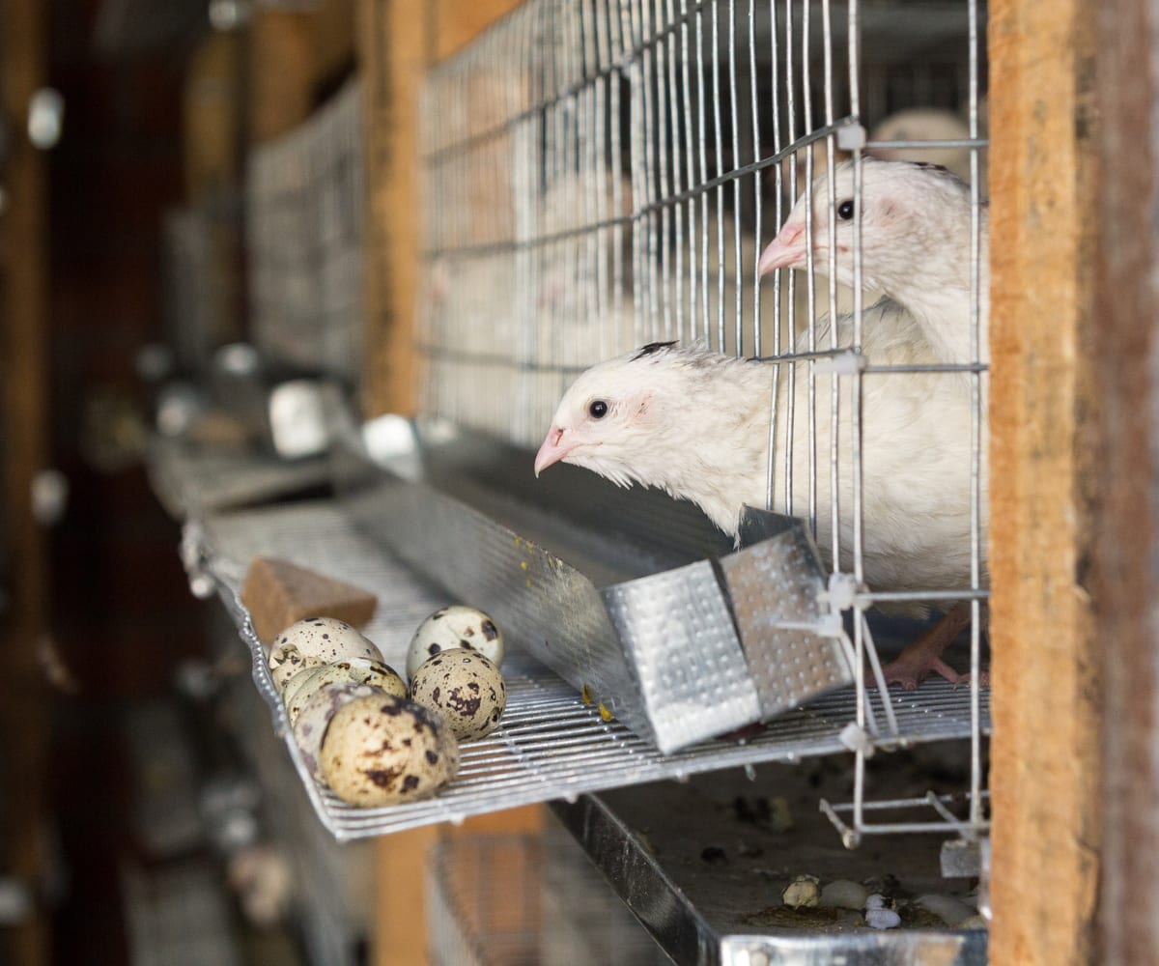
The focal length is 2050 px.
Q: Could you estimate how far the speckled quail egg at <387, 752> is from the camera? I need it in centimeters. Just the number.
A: 45
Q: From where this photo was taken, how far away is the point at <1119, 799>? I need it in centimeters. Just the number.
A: 40
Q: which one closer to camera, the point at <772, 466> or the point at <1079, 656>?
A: point at <1079, 656>
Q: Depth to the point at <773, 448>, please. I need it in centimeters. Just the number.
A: 54
